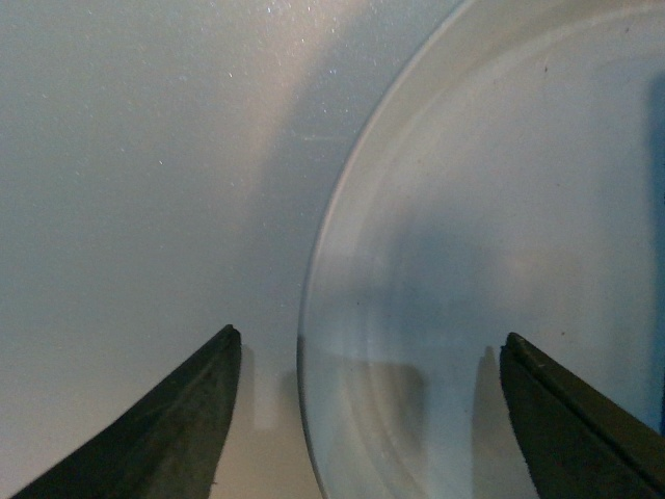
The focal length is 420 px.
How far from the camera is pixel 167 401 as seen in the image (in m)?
0.073

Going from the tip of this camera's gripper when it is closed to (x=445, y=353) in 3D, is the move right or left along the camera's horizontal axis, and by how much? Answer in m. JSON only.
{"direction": "right", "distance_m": 0.021}

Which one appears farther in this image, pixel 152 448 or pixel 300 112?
pixel 300 112

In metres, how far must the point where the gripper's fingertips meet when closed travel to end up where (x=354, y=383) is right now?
0.014

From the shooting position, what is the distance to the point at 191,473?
75 millimetres

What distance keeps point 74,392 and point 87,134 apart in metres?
0.071

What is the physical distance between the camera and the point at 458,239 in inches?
4.21

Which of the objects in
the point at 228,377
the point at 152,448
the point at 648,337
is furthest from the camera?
the point at 648,337

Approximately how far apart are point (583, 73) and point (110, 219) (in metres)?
0.127

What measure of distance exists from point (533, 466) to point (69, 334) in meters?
0.120

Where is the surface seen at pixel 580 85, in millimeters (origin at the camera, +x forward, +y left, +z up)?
(103, -62, 42)

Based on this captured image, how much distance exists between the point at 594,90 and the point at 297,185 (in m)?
0.079

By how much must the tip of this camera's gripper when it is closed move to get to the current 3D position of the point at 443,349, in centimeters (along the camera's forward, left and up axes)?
(0.8, -2.1, -0.4)

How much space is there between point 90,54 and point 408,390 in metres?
0.120

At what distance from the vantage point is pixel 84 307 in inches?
4.44

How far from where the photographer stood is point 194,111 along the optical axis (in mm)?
107

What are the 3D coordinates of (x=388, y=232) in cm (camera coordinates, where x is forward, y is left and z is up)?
(10.7, -1.4, 0.6)

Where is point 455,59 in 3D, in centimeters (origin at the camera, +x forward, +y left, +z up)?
(9.6, -2.9, 4.6)

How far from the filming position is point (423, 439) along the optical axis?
0.113 metres

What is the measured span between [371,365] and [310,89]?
73 mm

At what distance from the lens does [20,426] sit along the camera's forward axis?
4.61 inches

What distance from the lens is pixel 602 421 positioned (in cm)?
7.0

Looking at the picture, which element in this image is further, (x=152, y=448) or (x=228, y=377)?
(x=228, y=377)

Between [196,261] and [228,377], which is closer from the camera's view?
[228,377]

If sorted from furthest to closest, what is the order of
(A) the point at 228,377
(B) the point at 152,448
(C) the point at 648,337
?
1. (C) the point at 648,337
2. (A) the point at 228,377
3. (B) the point at 152,448

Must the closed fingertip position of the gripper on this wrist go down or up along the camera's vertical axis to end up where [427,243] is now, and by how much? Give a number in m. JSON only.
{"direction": "up", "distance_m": 0.024}

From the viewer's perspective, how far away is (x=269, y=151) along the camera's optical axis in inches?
4.25
